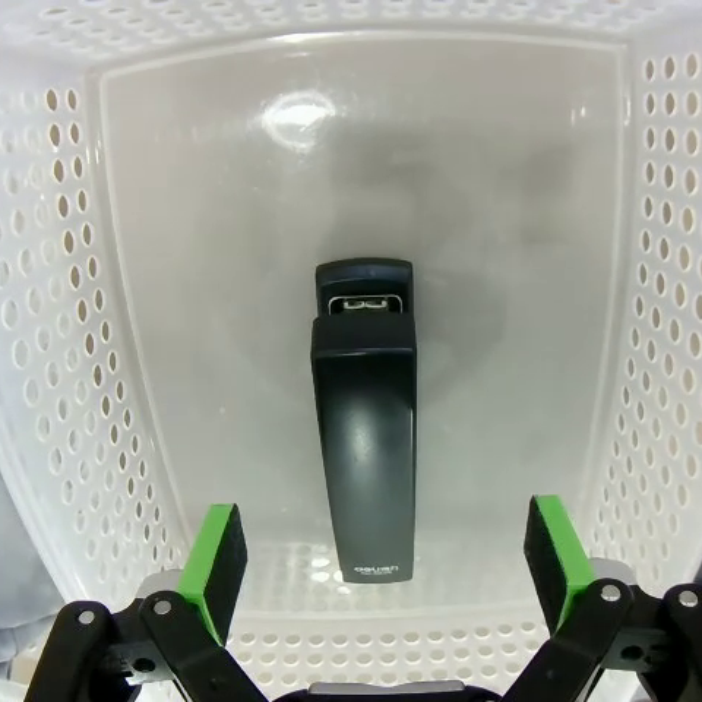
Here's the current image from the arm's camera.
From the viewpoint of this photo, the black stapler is 14.7 centimetres away.
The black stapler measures 2.7 centimetres across.
